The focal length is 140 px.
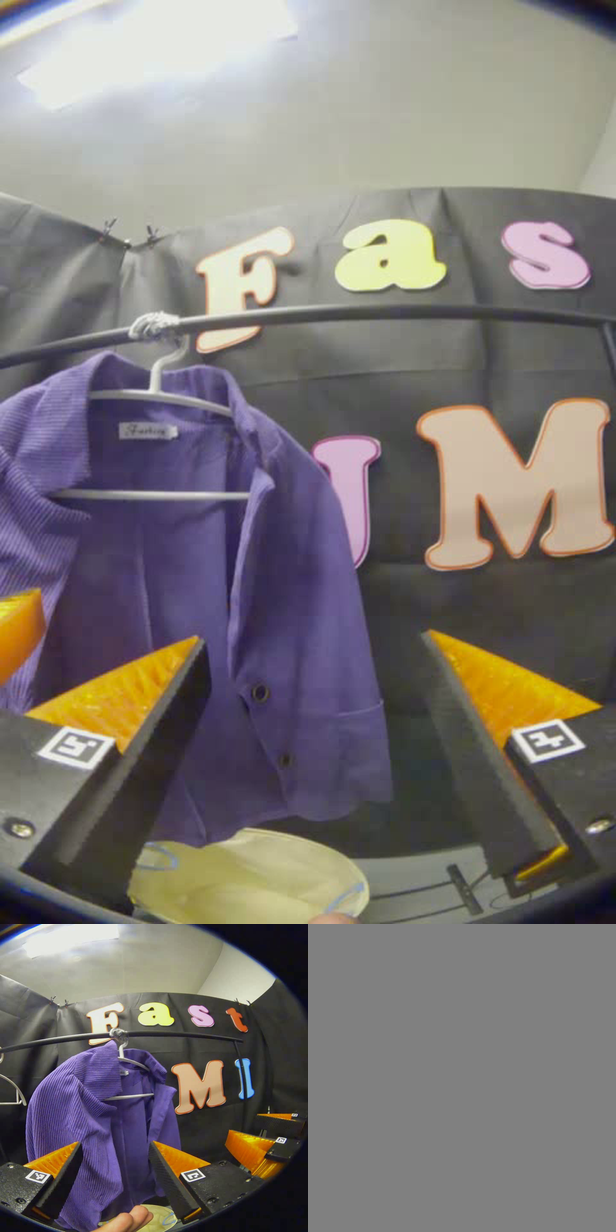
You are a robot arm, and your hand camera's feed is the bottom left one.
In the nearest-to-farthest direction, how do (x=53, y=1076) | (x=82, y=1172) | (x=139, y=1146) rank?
(x=82, y=1172), (x=53, y=1076), (x=139, y=1146)

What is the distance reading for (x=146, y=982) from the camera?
172.8 centimetres

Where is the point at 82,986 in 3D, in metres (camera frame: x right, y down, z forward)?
(-1.007, -1.728, 1.519)

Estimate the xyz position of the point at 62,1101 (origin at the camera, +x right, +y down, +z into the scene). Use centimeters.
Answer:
(-11.4, 3.5, 14.2)

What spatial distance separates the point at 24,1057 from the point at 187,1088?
85.1cm

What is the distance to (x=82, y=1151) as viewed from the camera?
11.6 centimetres

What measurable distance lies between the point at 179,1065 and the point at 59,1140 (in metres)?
0.645

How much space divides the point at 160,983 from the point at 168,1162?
251.9 centimetres

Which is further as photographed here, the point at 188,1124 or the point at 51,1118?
the point at 188,1124

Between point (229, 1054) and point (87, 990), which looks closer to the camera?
point (229, 1054)

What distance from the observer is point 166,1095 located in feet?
0.940

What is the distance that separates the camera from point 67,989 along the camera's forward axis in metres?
1.466

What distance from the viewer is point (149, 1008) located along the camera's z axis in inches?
32.08

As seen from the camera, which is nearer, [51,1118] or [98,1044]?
[51,1118]

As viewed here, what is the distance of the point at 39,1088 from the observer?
5.06 inches

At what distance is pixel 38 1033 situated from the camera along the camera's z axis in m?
0.539

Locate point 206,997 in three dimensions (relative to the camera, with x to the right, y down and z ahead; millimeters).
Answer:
(502, -750, 903)

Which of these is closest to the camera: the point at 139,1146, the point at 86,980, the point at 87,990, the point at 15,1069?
the point at 139,1146

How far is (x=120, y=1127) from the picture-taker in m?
0.260

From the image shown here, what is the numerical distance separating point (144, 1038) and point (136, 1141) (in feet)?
2.080

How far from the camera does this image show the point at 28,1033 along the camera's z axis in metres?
0.471

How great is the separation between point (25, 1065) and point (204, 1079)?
92.9 centimetres

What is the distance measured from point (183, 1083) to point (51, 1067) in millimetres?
732
